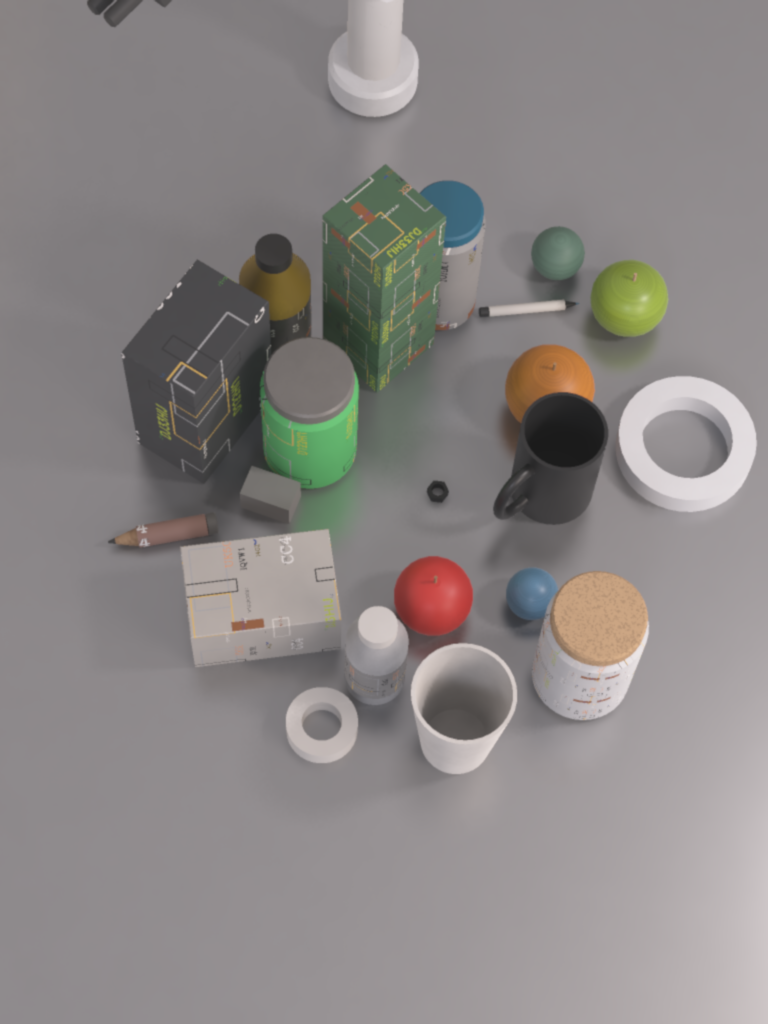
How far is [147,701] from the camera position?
1698 millimetres

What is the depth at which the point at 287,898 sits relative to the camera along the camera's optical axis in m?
1.636

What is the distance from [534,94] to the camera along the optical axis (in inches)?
76.59

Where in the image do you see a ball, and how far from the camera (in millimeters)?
(530, 593), 1700 millimeters

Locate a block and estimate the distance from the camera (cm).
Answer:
(270, 494), 174.4 cm

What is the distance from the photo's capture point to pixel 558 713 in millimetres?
1695

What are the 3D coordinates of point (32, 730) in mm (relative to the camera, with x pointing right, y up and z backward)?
(-279, -174, -1685)

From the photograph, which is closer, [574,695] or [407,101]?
[574,695]

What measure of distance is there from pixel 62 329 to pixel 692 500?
55.9 centimetres

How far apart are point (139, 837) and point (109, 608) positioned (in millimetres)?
194

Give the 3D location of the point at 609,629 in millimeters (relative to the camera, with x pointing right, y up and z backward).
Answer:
(169, -88, -1588)

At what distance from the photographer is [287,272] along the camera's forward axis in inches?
67.15

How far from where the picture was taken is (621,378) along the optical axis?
1.828 meters

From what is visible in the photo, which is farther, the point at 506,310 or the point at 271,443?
the point at 506,310

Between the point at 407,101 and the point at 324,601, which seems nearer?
the point at 324,601

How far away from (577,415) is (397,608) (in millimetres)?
216

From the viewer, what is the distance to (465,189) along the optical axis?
1.723 metres

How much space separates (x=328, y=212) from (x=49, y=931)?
593 millimetres

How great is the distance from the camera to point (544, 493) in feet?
5.637
